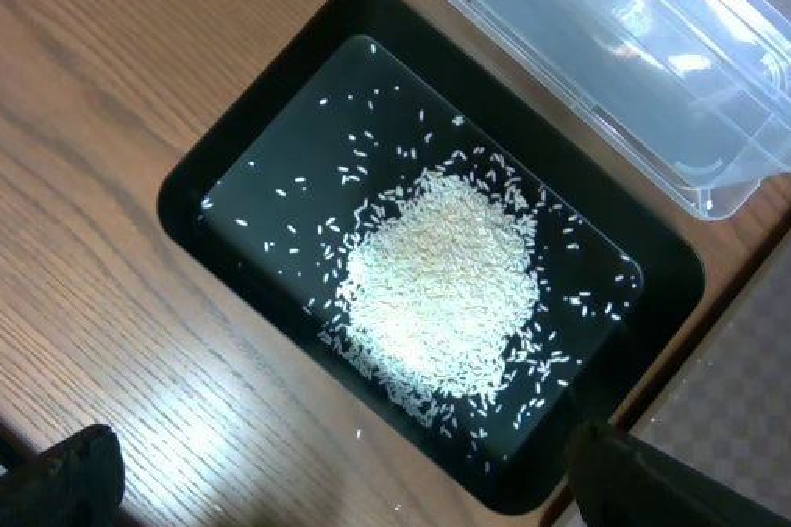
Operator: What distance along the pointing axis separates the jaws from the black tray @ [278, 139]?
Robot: 25 cm
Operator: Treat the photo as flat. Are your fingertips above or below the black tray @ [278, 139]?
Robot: below
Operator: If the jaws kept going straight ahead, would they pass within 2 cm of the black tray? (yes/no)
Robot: no
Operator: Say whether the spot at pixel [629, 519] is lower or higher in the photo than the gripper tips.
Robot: lower
